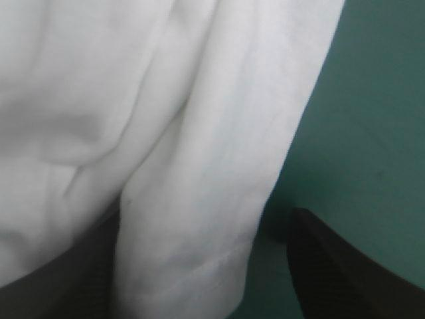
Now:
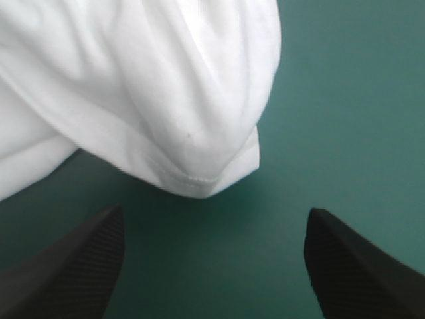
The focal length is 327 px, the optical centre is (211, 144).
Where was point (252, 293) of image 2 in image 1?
out of view
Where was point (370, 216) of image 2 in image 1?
out of view
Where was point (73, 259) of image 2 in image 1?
on the gripper
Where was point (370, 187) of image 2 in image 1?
out of view
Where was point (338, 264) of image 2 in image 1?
on the gripper
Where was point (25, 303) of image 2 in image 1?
on the gripper
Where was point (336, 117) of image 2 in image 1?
out of view
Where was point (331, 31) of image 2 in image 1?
out of view
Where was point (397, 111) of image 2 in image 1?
out of view
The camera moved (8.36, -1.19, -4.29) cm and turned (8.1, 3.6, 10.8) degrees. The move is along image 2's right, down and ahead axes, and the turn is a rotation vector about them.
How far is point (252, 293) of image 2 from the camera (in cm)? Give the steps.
Same point in image 1: out of view, so can't triangulate
Depth by eye ≈ 17.4 cm
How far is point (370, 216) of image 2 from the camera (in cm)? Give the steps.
Same point in image 1: out of view, so can't triangulate
Depth by eye ≈ 18.1 cm
